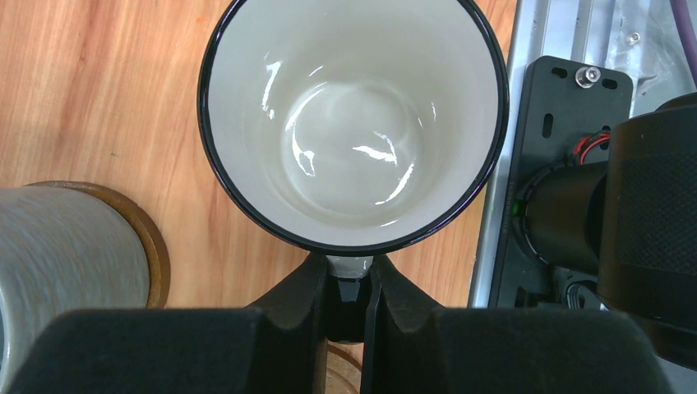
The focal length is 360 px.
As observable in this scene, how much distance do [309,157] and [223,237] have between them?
0.112 m

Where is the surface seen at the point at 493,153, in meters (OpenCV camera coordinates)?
(0.039, -0.013, 0.099)

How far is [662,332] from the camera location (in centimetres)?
11.1

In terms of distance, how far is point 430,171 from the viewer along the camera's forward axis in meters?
0.121

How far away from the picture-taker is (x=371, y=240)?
4.11 inches

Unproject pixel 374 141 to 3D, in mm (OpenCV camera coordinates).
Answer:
(7, -21, 128)

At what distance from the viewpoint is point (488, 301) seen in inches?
8.94

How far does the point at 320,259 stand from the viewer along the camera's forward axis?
0.111 metres

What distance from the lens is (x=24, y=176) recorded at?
202 mm

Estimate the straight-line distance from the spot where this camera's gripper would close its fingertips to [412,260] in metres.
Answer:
0.084

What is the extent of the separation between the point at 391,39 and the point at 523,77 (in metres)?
0.155

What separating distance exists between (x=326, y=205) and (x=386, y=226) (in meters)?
0.027

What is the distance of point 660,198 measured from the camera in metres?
0.107

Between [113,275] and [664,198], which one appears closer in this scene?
[664,198]

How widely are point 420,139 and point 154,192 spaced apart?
16.5 cm

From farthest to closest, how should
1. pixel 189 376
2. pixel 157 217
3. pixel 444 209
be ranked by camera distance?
1. pixel 157 217
2. pixel 444 209
3. pixel 189 376

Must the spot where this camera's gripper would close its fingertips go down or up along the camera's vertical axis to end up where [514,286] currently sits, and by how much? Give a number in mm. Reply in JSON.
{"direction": "down", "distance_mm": 35}

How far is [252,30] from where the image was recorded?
10.5 cm

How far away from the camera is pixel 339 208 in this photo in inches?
5.01

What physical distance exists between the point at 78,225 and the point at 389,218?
0.143 m

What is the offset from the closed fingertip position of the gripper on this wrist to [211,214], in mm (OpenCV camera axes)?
(-85, -10, 62)

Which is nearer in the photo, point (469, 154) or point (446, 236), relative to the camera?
point (469, 154)

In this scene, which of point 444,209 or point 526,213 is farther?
point 526,213

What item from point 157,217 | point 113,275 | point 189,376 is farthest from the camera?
point 157,217

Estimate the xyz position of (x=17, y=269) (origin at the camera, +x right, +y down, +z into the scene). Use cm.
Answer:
(-11.5, 2.4, 12.0)

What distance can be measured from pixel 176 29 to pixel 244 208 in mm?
170

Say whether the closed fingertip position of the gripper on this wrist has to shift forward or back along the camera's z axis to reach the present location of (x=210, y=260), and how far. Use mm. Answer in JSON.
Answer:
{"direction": "forward", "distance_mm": 62}
